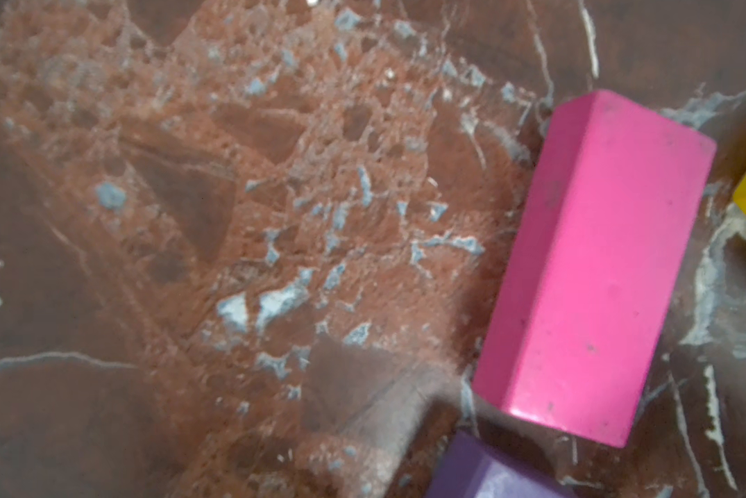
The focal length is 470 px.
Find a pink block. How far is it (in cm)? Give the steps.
Pixel: (624, 167)
Edge pixels: (545, 425), (641, 107)
Size in the image = sqrt((641 - 545)**2 + (425 - 107)**2) = 332 px
Physical size ~ 6.0 cm
Depth = focal length * physical size / size in the image = 470 * 6.0 / 332 = 8.5 cm
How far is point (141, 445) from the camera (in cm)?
9.1
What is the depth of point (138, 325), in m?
0.09
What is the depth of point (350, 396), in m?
0.10
